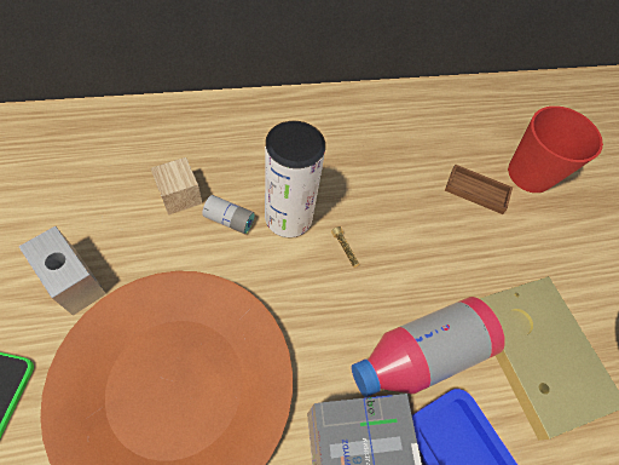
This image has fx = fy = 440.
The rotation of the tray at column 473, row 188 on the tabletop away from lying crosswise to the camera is 24 deg.
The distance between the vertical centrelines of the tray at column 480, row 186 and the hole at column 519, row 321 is 17cm.
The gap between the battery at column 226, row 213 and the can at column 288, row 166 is 1cm.
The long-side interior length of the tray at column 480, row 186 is 7cm.
